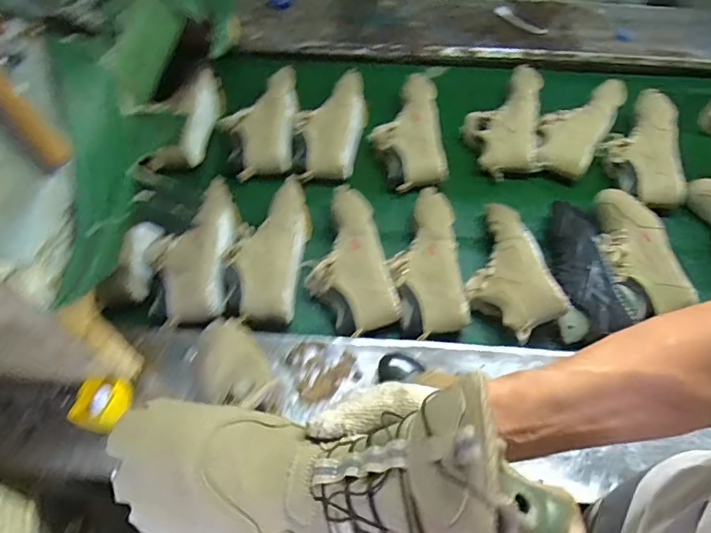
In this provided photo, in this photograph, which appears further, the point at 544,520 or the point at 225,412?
the point at 225,412

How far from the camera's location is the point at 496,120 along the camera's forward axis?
1.07m

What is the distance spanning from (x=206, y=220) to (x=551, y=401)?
71.4cm

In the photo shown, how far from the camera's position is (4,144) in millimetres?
575

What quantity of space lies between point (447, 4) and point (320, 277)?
2.691 feet

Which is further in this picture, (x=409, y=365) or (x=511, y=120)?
(x=511, y=120)

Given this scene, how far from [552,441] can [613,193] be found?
0.73 metres

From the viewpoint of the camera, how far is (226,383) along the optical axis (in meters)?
0.76

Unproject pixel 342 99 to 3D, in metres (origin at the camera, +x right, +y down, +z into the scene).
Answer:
(-0.026, -0.346, 1.048)

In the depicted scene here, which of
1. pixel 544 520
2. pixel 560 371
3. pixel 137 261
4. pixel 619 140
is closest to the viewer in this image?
pixel 544 520

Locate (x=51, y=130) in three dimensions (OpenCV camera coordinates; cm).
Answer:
(-35.3, -15.8, 58.8)

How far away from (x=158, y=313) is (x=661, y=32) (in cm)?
131.3

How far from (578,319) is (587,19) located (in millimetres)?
810

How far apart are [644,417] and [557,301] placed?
0.46 m

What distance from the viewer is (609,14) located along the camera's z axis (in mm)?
1288

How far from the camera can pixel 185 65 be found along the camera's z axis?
115.0 centimetres

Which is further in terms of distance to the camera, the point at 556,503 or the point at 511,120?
the point at 511,120

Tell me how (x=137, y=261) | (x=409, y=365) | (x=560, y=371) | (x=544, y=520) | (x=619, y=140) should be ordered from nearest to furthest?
(x=544, y=520), (x=560, y=371), (x=409, y=365), (x=137, y=261), (x=619, y=140)

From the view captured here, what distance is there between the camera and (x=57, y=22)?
678 millimetres

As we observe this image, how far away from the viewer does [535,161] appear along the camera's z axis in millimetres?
1058

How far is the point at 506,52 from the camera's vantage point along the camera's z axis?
120.2 centimetres

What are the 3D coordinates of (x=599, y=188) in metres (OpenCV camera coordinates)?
(0.495, -0.158, 1.030)

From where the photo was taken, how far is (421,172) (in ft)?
3.44
